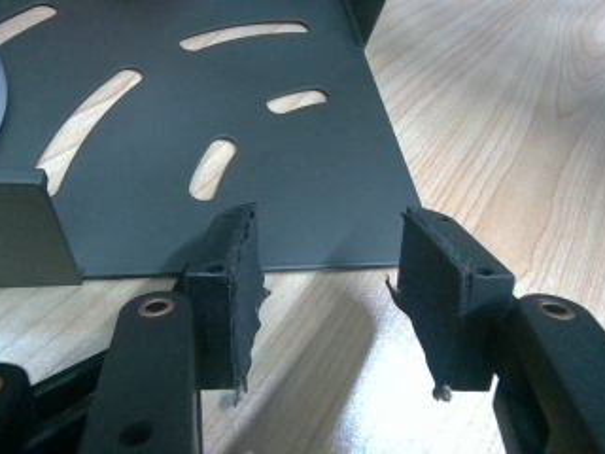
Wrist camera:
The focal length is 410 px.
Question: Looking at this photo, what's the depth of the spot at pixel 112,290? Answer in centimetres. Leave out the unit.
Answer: 9.7

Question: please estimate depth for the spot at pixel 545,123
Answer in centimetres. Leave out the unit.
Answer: 18.8

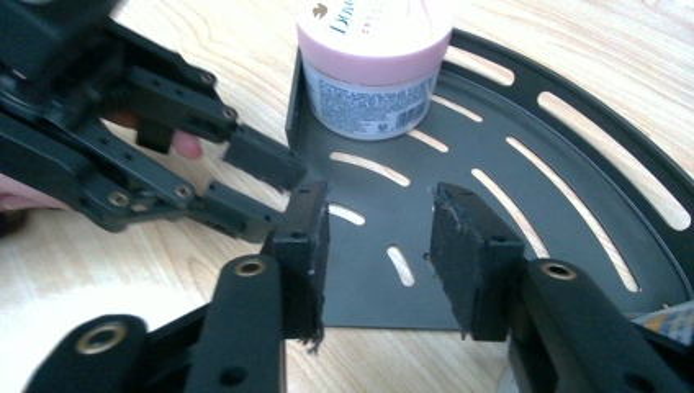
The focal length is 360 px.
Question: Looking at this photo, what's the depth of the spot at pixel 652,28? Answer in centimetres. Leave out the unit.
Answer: 31.8

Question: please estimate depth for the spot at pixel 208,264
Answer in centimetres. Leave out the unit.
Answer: 20.1

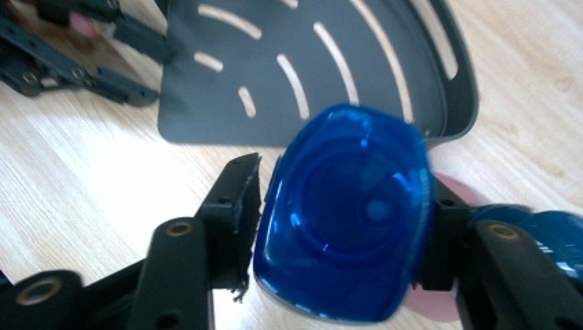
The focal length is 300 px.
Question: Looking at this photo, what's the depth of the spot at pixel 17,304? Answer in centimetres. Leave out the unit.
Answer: 5.1

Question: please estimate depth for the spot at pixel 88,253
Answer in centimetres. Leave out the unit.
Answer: 21.4

